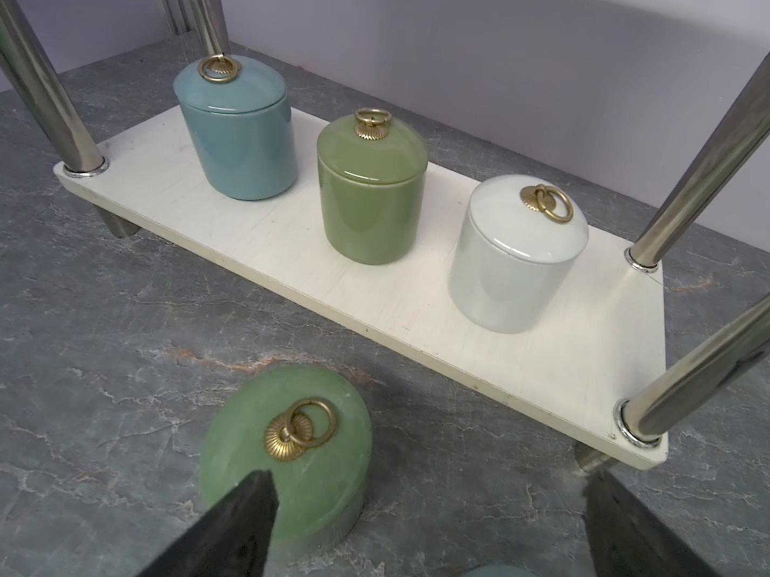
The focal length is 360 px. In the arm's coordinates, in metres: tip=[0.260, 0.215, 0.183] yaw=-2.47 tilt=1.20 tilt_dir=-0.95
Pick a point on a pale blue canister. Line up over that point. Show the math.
Pale blue canister: at (231, 93)
Going straight down, the gripper lands at: (391, 576)
Offset right in the picture ≈ -0.134 m
Offset up in the picture ≈ 0.229 m
Picture right, in the arm's axes = (cos(yaw), sin(yaw)) = (cos(-2.47), sin(-2.47)) = (-0.783, -0.622)
Picture up, in the arm's axes = (-sin(yaw), cos(yaw)) = (0.622, -0.783)
Move = offset right × picture right + offset up × picture up = -0.134 × (-0.783, -0.622) + 0.229 × (0.622, -0.783) = (0.247, -0.096) m
Target = tip + move = (0.260, 0.215) + (0.247, -0.096) = (0.507, 0.119) m
Length of the move = √(0.247² + (-0.096)²) = 0.265 m
Lined up already (within 0.02 m)? 0.265 ≥ 0.02, so no
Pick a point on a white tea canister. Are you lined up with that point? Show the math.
White tea canister: at (524, 225)
Going straight down, the gripper lands at: (391, 576)
Offset right in the picture ≈ 0.058 m
Offset up in the picture ≈ 0.138 m
Picture right, in the arm's axes = (cos(yaw), sin(yaw)) = (cos(-2.47), sin(-2.47)) = (-0.783, -0.622)
Picture up, in the arm's axes = (-sin(yaw), cos(yaw)) = (0.622, -0.783)
Move = offset right × picture right + offset up × picture up = 0.058 × (-0.783, -0.622) + 0.138 × (0.622, -0.783) = (0.040, -0.144) m
Target = tip + move = (0.260, 0.215) + (0.040, -0.144) = (0.300, 0.071) m
Length of the move = √(0.040² + (-0.144)²) = 0.149 m
Lined up (within 0.02 m)? 0.149 ≥ 0.02, so no
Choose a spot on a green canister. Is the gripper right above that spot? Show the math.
Green canister: at (370, 147)
Going straight down, the gripper lands at: (391, 576)
Offset right in the picture ≈ -0.035 m
Offset up in the picture ≈ 0.190 m
Picture right, in the arm's axes = (cos(yaw), sin(yaw)) = (cos(-2.47), sin(-2.47)) = (-0.783, -0.622)
Picture up, in the arm's axes = (-sin(yaw), cos(yaw)) = (0.622, -0.783)
Move = offset right × picture right + offset up × picture up = -0.035 × (-0.783, -0.622) + 0.190 × (0.622, -0.783) = (0.146, -0.127) m
Target = tip + move = (0.260, 0.215) + (0.146, -0.127) = (0.406, 0.088) m
Length of the move = √(0.146² + (-0.127)²) = 0.194 m
Lined up (within 0.02 m)? 0.194 ≥ 0.02, so no
